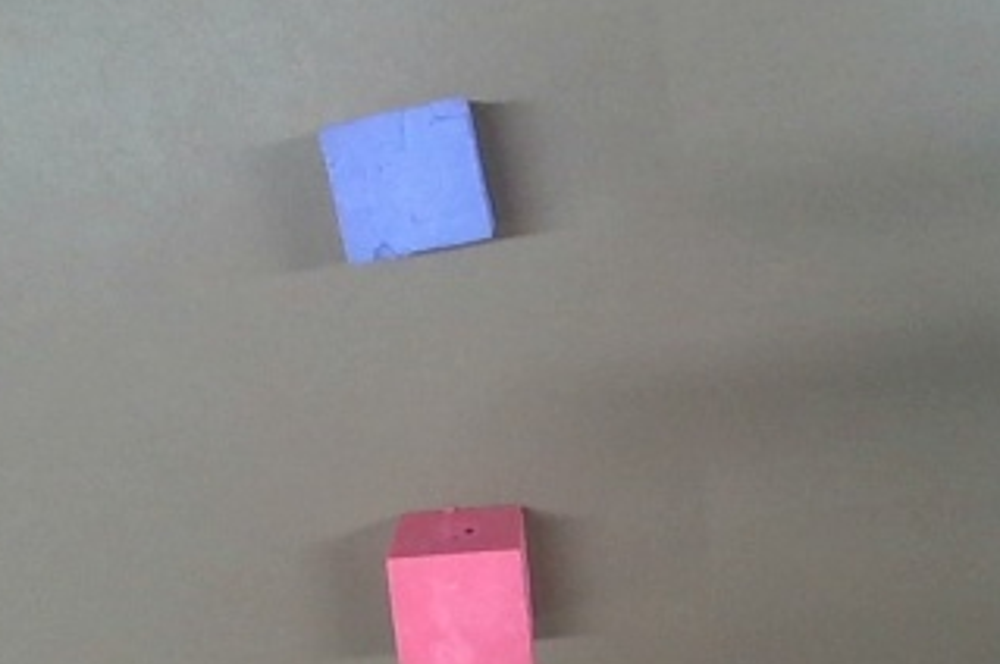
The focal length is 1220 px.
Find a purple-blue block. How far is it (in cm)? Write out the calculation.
Position in the image: (409, 189)
Edges: (335, 196), (479, 167)
Size in pixels = √((479 - 335)² + (196 - 167)²) = 147 px
Actual size ≈ 6.1 cm
Depth = focal length × actual size / size in pixels = 1220 × 6.1 / 147 = 50.6 cm
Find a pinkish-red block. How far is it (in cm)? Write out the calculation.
Position in the image: (459, 565)
Edges: (389, 597), (526, 589)
Size in pixels = √((526 - 389)² + (597 - 589)²) = 137 px
Actual size ≈ 6.2 cm
Depth = focal length × actual size / size in pixels = 1220 × 6.2 / 137 = 55.2 cm
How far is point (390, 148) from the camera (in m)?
0.50
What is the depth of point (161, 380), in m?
0.59
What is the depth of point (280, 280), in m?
0.57
